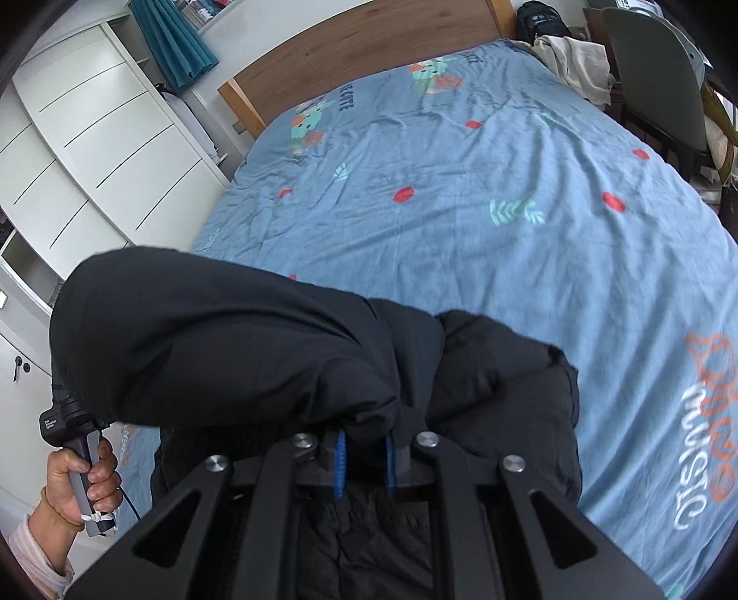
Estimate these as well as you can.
Q1. Depth check: which is nearer the camera, the bed located at column 461, row 221 or the spot at pixel column 256, row 117?
A1. bed located at column 461, row 221

Q2. which is deeper the spot at pixel column 210, row 183 or the spot at pixel column 132, row 202
A2. spot at pixel column 210, row 183

